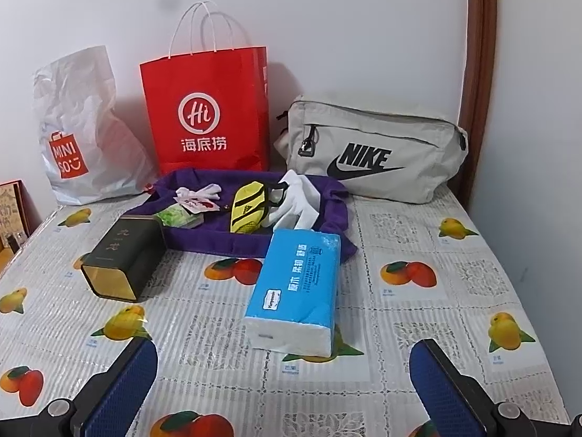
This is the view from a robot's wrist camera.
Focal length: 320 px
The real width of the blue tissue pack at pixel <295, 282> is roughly 9 centimetres.
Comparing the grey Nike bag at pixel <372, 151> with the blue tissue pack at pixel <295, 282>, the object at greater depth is the grey Nike bag.
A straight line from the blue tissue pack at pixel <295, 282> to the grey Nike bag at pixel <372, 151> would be 34 centimetres long.
